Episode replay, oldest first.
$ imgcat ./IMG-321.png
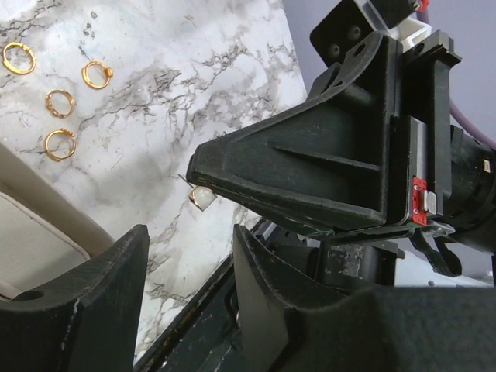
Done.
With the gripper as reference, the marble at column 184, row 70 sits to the left.
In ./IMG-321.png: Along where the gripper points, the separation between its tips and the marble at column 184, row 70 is 24.3 centimetres.
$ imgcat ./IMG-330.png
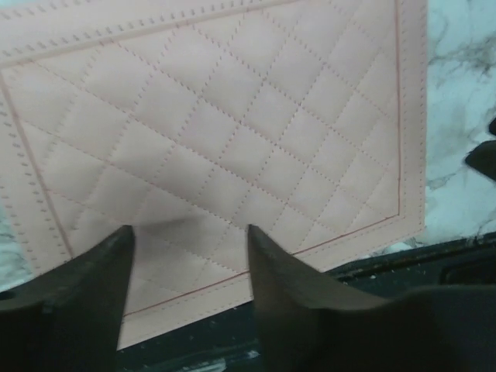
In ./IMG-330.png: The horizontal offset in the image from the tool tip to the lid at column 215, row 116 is 1.2 centimetres to the right.
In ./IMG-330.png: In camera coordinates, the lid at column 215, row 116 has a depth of 15.8 centimetres.
